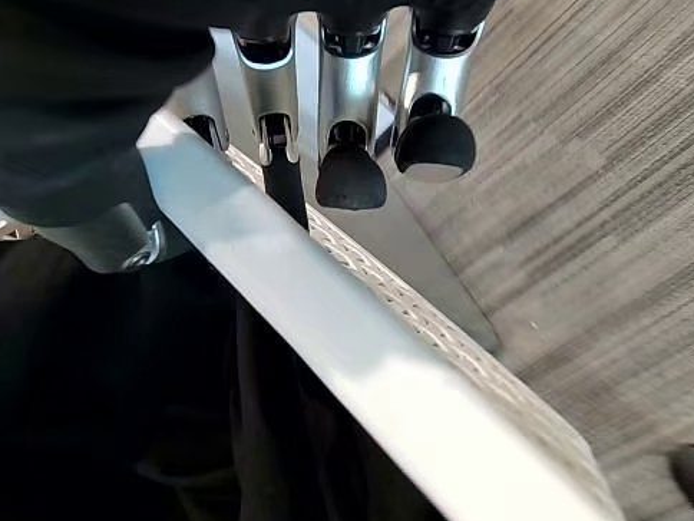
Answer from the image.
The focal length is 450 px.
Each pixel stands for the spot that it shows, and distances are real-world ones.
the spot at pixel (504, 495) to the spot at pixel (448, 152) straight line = 74 mm.
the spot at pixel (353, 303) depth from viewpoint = 94 mm.
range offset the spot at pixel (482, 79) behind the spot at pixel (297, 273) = 848 mm.
